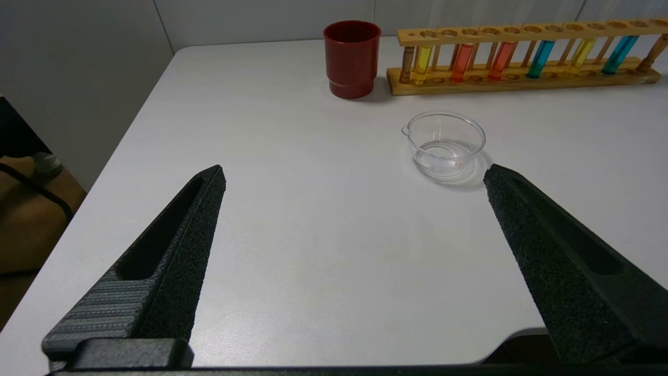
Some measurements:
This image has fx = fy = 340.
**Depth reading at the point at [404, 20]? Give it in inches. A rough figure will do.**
26 inches

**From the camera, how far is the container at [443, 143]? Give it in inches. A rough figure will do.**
17 inches

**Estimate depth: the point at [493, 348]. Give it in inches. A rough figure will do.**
10 inches

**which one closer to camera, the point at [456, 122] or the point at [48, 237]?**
The point at [456, 122]

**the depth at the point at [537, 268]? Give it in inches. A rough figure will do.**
4 inches

